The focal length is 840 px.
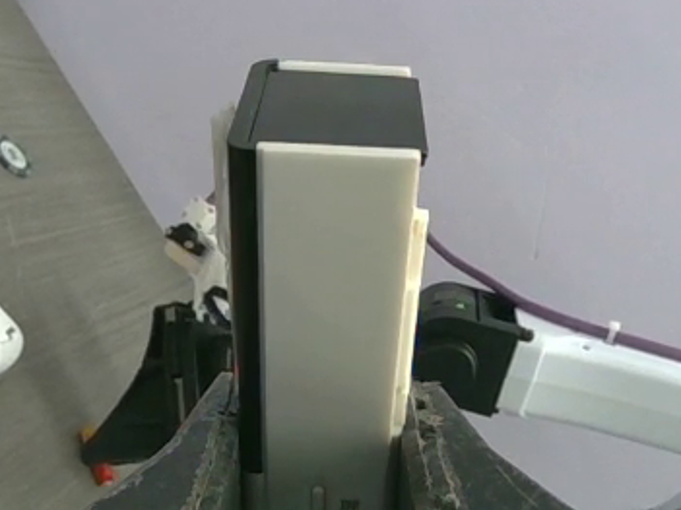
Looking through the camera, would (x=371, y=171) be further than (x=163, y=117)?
No

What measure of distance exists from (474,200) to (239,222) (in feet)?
2.518

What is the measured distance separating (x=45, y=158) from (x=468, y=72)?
40.9 cm

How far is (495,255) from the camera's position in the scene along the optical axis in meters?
0.852

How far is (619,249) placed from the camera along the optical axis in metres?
0.826

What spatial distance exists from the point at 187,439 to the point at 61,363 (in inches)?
21.33

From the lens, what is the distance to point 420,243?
10.4cm

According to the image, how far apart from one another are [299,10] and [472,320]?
48.6 cm

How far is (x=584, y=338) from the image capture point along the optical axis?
1.664 feet

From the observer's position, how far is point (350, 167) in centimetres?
9.4

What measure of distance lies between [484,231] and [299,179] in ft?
2.533

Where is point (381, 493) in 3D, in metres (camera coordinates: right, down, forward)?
(0.006, 0.034, 0.119)

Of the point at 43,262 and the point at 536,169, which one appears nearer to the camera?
the point at 43,262

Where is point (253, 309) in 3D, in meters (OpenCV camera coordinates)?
(-0.011, 0.007, 0.103)

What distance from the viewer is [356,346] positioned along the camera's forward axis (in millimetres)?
105

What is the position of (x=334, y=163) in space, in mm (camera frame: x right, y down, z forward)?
(-1, -10, 94)

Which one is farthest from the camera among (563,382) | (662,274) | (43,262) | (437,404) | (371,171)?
(662,274)

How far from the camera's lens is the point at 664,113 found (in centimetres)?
80.1

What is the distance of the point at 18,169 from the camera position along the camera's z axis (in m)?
0.705

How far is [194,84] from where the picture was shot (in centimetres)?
89.2

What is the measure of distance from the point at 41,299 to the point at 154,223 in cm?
25.2

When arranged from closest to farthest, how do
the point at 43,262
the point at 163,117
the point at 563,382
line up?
the point at 563,382 < the point at 43,262 < the point at 163,117
